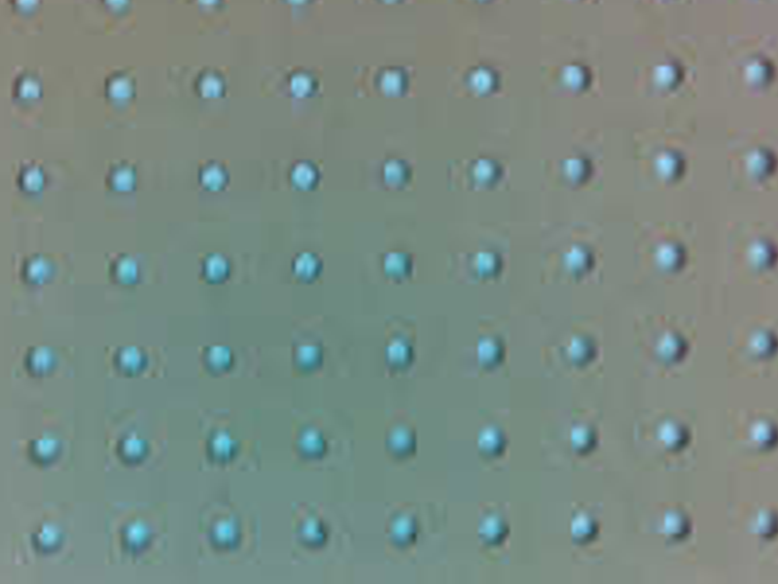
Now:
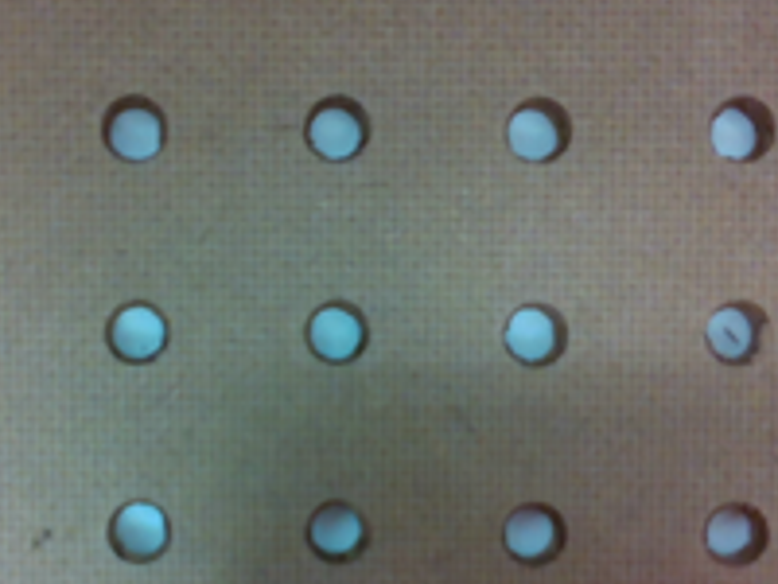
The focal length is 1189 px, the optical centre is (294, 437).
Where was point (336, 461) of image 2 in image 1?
out of view
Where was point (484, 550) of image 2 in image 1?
out of view
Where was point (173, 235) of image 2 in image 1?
out of view
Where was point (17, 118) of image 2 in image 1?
out of view
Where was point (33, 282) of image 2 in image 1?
out of view
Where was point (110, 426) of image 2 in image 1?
out of view
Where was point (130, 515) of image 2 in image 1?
out of view
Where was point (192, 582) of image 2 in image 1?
out of view
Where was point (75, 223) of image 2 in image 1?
out of view
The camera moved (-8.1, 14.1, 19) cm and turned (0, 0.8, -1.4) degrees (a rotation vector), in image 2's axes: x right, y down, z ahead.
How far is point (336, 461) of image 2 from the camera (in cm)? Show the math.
Same point in image 1: out of view, so can't triangulate
Estimated depth ≈ 15.1 cm
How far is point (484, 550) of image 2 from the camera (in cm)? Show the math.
Same point in image 1: out of view, so can't triangulate
Estimated depth ≈ 15.2 cm
